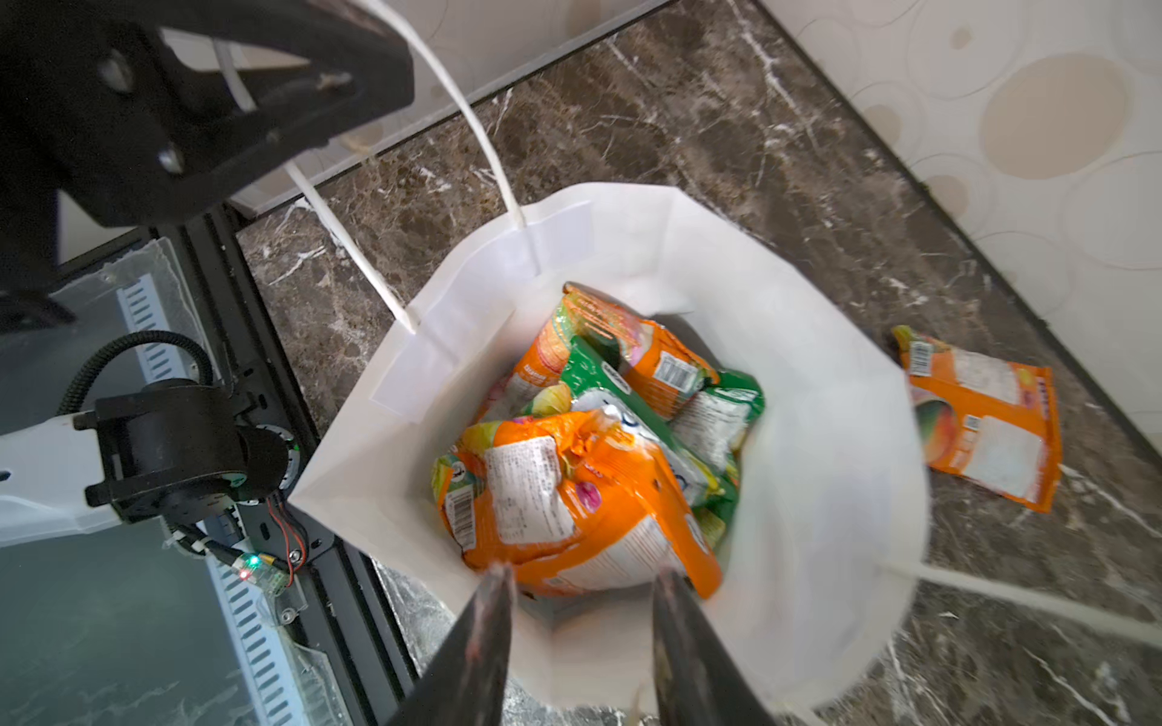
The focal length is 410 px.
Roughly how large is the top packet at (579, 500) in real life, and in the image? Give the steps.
True size ≈ 13.6 cm
Edge pixels: (435, 499), (685, 502)
Apparent size = √((685 - 435)² + (502 - 499)²) = 250 px
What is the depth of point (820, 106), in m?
0.506
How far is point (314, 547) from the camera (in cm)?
38.1
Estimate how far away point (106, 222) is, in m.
0.105
